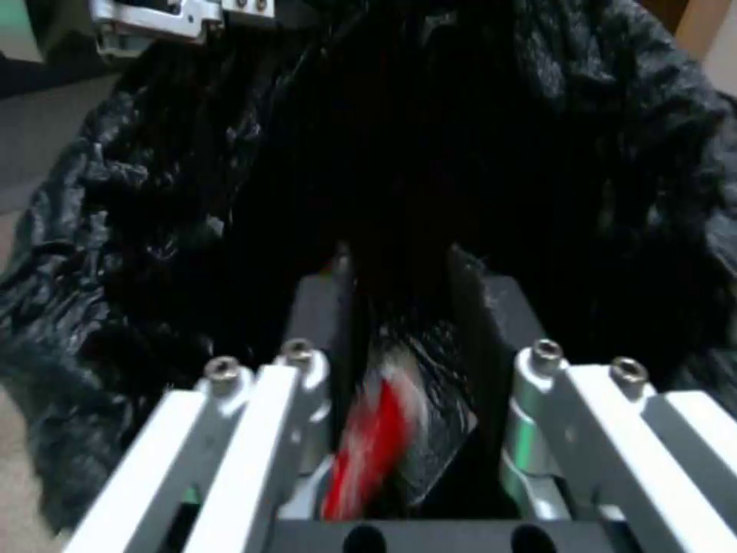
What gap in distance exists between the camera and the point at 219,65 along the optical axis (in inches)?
9.09

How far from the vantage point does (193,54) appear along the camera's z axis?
0.731ft

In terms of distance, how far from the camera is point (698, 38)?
1065 mm

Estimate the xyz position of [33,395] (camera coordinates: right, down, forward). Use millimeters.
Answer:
(-118, 31, 130)

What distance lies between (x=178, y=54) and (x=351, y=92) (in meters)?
0.114

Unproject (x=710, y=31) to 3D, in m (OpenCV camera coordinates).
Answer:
(0.992, -0.536, 1.093)

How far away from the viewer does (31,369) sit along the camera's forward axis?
0.428 feet

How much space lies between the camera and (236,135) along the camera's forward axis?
243mm

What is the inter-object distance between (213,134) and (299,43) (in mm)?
72

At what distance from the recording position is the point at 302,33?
0.248 m

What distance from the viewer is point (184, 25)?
0.199 m

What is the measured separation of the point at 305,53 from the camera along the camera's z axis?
0.251m

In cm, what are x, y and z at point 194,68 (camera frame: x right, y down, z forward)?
(-10.6, -9.4, 22.4)

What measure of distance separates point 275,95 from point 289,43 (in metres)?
0.028

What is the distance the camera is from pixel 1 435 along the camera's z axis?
1.598 ft
